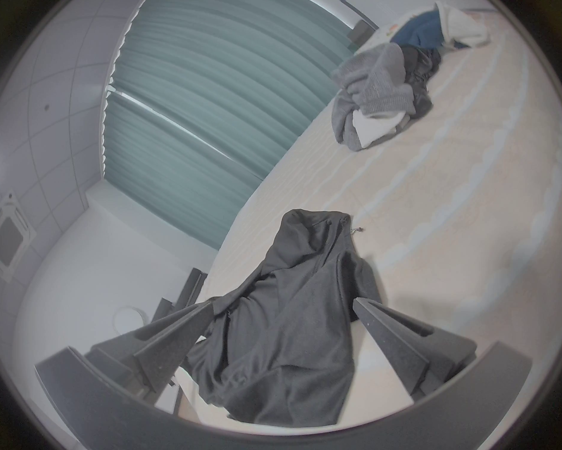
The surface at (270, 130) closer than 90 inches to the lens?
Yes
In this picture, how far from the camera is the surface at (235, 169), in inches?
63.4 inches from the camera.
Which is at less depth: the surface at (225, 224) or the surface at (408, 167)?
The surface at (408, 167) is in front.
